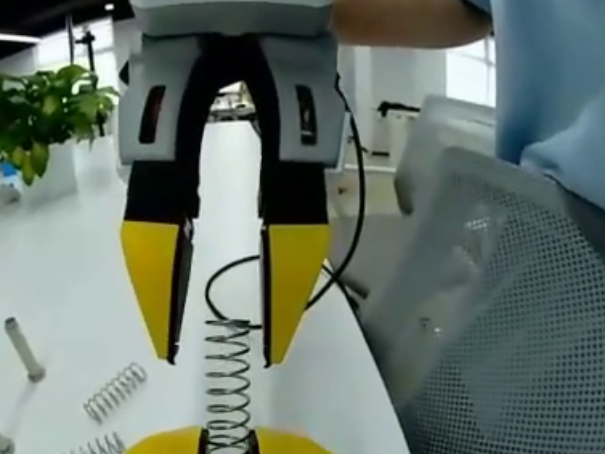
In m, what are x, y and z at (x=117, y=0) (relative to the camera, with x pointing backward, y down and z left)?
(-3.770, -3.617, 2.513)

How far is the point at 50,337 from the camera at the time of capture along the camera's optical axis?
0.755ft

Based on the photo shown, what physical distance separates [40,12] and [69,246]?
5.320 meters

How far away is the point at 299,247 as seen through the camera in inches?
4.27

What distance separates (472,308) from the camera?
21.9cm

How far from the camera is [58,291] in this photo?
0.977ft

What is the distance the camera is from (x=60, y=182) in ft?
2.009

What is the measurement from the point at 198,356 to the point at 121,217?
359mm

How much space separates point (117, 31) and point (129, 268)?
5.936 meters

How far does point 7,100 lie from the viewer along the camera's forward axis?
44.9cm

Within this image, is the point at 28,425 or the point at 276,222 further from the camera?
the point at 28,425

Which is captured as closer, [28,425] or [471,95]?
[28,425]

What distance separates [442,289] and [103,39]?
589.7cm

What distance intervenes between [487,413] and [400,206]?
116.9cm

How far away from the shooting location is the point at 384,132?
4.332 meters

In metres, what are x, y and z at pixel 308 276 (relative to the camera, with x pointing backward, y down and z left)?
(-0.107, 0.016, -0.002)

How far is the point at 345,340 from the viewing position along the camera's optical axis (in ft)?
0.861

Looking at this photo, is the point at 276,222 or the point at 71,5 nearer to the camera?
the point at 276,222

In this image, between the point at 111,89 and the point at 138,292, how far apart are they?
768 mm

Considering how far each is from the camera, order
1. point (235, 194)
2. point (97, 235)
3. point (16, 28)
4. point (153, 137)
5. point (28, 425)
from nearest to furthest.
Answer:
point (153, 137)
point (28, 425)
point (97, 235)
point (235, 194)
point (16, 28)

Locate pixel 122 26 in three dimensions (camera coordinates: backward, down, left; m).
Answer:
(-4.242, -3.402, 2.649)

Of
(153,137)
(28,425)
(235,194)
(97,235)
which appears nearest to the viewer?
(153,137)

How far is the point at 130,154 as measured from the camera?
0.107m
